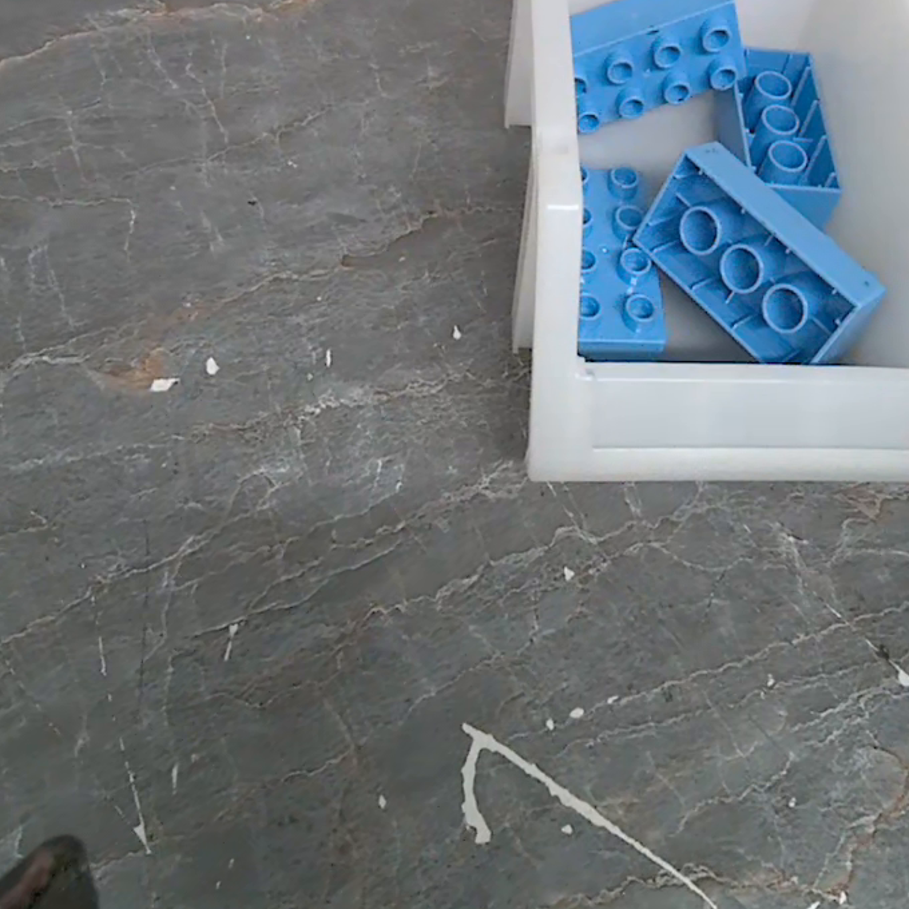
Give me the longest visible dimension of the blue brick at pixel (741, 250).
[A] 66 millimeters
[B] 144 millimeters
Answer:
A
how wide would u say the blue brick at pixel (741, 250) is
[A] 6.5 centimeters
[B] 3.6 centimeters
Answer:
B
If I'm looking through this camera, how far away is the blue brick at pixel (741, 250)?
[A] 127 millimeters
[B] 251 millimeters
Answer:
B
